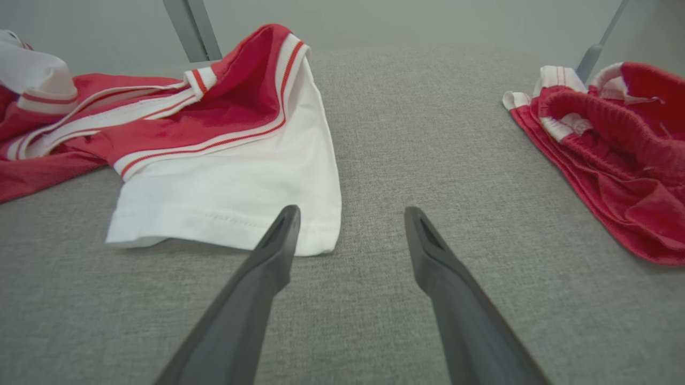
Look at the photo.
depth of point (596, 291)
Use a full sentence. The z-distance from the camera to point (596, 291) is 12.0 cm.
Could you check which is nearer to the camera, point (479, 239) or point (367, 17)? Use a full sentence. Of point (479, 239) and point (367, 17), the one in front from the camera's view is point (479, 239).
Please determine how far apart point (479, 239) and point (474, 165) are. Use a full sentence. The distance separating point (479, 239) and point (474, 165) is roughly 5.6 cm.
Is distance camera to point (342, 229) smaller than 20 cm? yes
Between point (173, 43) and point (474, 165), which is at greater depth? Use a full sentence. Of point (173, 43) and point (474, 165), the more remote from the camera is point (173, 43).
